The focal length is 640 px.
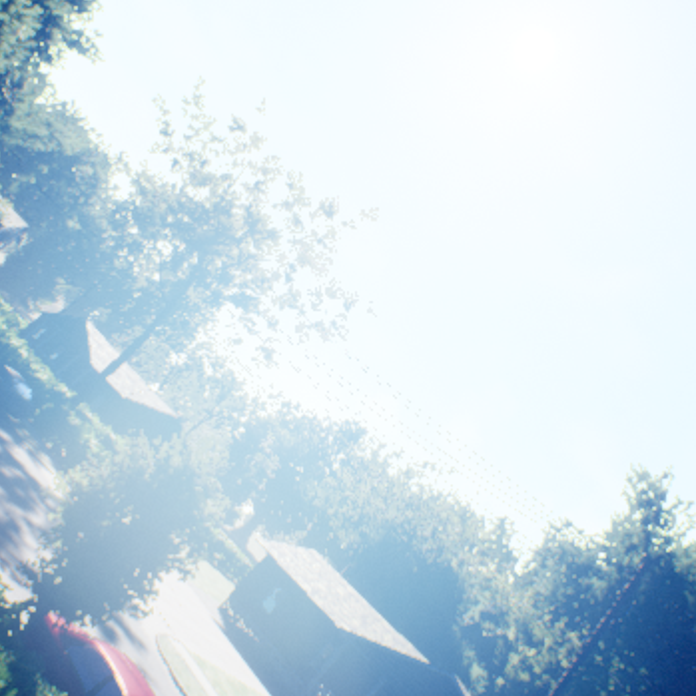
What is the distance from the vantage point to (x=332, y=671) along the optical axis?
36206 mm

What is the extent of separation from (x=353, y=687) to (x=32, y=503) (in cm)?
2113

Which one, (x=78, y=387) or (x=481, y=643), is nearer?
(x=78, y=387)

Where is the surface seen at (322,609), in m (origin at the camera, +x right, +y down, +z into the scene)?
(-1.54, 14.79, 37.18)

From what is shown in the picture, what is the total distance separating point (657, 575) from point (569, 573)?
7.95m

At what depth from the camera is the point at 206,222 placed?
41.9m

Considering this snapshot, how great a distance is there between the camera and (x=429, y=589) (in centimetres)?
6197

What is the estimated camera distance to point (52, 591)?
11.2 metres

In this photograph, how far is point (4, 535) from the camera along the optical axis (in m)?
17.9

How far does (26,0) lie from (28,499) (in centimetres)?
3992

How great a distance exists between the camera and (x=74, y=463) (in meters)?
33.3

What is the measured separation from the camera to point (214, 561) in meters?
59.9

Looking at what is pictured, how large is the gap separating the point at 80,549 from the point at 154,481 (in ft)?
5.50

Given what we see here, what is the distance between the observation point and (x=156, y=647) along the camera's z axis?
21757 mm

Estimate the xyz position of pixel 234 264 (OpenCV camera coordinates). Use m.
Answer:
(-7.61, -5.68, 42.02)

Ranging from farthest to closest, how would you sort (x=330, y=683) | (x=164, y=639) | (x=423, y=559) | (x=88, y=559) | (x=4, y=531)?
(x=423, y=559) > (x=330, y=683) > (x=164, y=639) > (x=4, y=531) > (x=88, y=559)

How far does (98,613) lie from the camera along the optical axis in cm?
1159

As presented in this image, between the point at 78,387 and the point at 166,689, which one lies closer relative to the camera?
the point at 166,689

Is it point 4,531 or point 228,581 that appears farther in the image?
point 228,581

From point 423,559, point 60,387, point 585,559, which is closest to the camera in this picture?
point 60,387

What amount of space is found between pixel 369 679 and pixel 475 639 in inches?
1789

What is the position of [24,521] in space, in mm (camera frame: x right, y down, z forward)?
(-10310, 5451, 20488)

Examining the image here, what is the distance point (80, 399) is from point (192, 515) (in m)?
32.9
